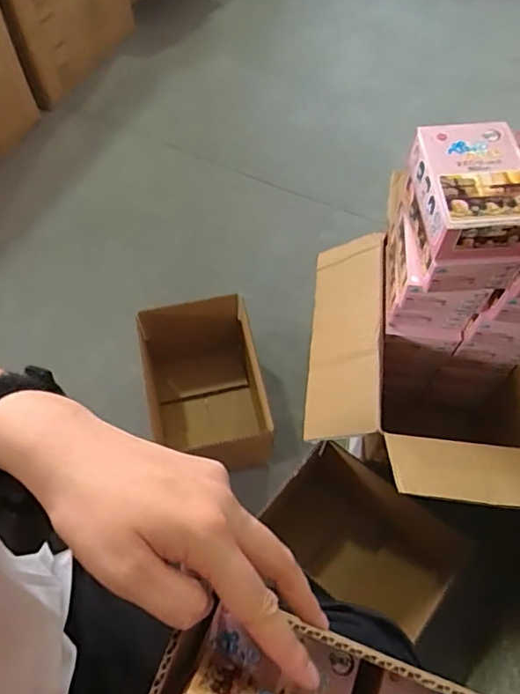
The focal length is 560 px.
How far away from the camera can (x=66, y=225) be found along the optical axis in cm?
152.1

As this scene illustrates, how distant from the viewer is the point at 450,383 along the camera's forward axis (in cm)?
114.6

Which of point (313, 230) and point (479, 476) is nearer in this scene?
point (479, 476)

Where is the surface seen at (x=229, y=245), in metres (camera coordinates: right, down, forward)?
(-0.085, -0.279, 1.537)

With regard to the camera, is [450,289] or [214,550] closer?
[214,550]

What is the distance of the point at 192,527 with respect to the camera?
27.2cm

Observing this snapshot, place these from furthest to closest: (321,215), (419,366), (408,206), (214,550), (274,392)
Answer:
(321,215), (274,392), (419,366), (408,206), (214,550)

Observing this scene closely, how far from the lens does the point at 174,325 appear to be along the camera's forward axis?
3.656ft

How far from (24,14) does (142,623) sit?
1461 mm

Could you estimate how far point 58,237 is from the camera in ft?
4.942

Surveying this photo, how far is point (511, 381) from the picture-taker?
1.046m

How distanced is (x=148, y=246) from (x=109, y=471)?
4.410 ft

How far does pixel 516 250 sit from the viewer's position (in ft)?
2.422

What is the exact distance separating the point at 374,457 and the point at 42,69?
4.281 ft

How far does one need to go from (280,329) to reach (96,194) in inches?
28.08

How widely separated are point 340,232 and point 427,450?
789 millimetres

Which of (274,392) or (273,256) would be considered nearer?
(274,392)

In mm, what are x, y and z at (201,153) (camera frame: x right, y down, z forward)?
(-165, -539, 1562)

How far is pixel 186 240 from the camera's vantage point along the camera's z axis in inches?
61.36

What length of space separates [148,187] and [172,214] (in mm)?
110

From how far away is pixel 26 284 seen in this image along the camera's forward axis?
1.451 metres

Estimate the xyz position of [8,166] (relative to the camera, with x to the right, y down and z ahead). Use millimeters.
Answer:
(-667, -479, 1463)

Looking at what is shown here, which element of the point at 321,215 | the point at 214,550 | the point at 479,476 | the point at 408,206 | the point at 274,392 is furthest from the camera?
the point at 321,215
